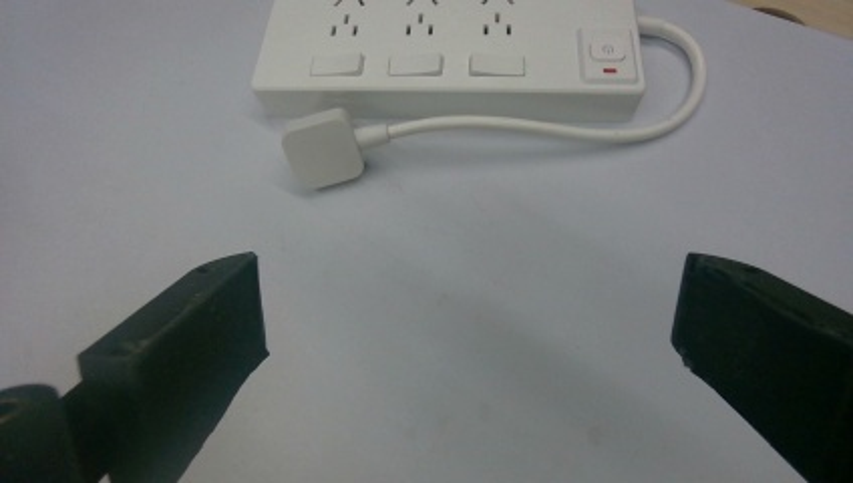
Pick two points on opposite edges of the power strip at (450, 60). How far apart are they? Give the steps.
True size ~ 20.9 cm
Edge pixels: (258, 60), (640, 60)
Size in the image = 640 - 258 = 382 px
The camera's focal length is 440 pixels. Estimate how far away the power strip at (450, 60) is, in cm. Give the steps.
Depth = focal length * true size / size in the image = 440 * 20.9 / 382 = 24.1 cm
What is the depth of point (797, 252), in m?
0.206
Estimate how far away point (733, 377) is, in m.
0.078
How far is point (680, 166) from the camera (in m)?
0.228
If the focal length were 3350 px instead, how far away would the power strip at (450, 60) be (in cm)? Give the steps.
Depth = focal length * true size / size in the image = 3350 * 20.9 / 382 = 183.3 cm
